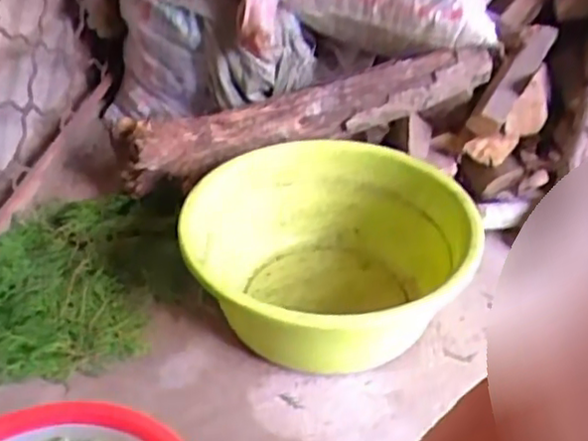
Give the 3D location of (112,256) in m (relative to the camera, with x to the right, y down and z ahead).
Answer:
(-0.304, 0.061, 1.157)

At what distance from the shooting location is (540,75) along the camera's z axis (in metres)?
1.307

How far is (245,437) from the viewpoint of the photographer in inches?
38.66

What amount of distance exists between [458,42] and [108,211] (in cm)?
70.4

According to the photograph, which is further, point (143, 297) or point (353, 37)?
point (353, 37)

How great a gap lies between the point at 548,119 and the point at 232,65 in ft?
2.040

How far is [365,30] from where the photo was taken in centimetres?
155.5

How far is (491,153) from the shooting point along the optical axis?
134.9 centimetres

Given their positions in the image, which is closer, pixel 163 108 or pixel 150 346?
pixel 150 346

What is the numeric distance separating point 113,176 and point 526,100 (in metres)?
0.817

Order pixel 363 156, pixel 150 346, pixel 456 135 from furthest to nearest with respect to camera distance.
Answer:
pixel 456 135 > pixel 363 156 > pixel 150 346

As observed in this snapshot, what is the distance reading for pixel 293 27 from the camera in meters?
1.358

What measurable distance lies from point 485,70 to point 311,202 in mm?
428

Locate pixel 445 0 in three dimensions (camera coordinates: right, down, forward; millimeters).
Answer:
(277, -402, 1265)

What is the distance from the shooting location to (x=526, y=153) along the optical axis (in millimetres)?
1353

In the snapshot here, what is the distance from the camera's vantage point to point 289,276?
1219 millimetres

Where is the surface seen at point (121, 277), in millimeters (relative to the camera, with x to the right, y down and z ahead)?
(-285, 94, 1141)

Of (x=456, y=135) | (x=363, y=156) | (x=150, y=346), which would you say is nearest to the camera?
(x=150, y=346)

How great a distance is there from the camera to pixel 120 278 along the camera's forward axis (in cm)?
114.0

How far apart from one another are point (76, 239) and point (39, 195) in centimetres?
18.8

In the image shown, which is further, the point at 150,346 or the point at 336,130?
the point at 336,130

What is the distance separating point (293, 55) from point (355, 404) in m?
0.706

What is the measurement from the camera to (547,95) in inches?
51.24
